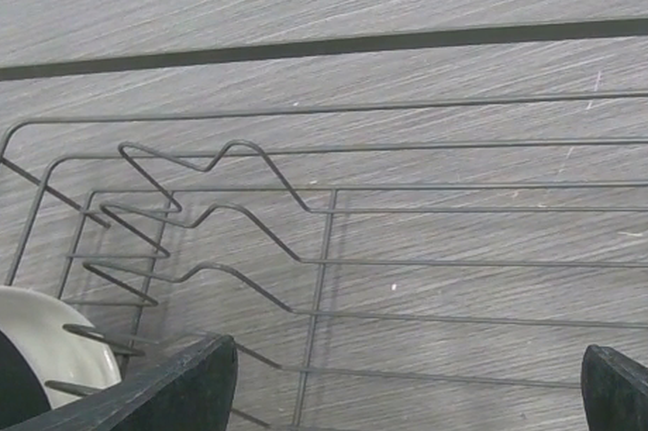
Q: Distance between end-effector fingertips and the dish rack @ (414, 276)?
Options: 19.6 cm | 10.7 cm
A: 19.6 cm
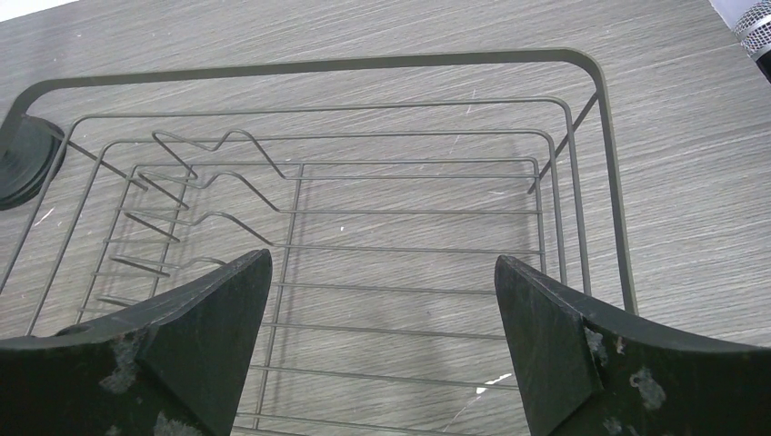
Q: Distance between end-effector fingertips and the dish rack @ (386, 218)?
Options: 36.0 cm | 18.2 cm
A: 18.2 cm
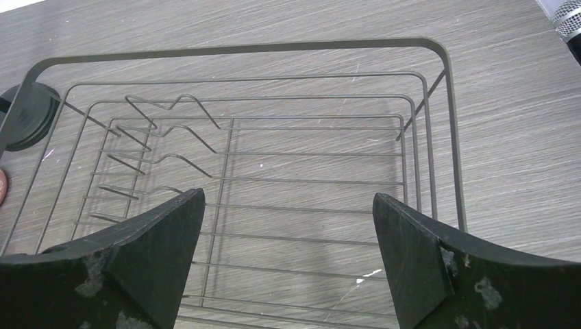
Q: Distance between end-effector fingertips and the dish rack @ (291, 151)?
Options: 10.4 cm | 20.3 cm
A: 20.3 cm
